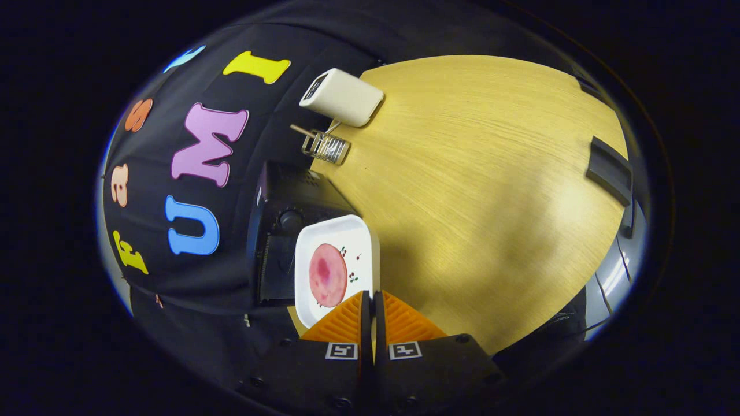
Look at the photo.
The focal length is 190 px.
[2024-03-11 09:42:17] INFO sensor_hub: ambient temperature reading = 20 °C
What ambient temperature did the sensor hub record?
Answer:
20 °C
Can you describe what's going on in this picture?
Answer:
A gripper with orange fingers is seen through a wide-angle lens, close to a white dish with a pinkish round design. Behind the dish are a black boxy object, a metal coil and a whitish rounded block, beside a pale tabletop. Colorful letters are displayed on dark cloth to the left.
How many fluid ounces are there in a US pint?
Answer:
There are 16 US fluid ounces in a US pint.
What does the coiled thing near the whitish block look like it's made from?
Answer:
The coil looks like it is made of shiny metal wire.
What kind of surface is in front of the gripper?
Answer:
It is a light, yellowish tabletop with a wood-grain look.
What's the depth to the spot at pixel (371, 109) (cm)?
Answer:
38.9 cm
